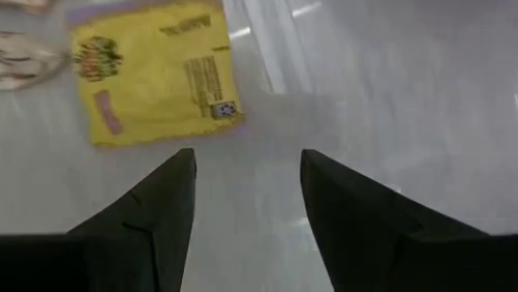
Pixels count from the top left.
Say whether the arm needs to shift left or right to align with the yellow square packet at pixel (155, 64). I'd say left.
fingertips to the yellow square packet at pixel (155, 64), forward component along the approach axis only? 6.7 centimetres from the fingertips.
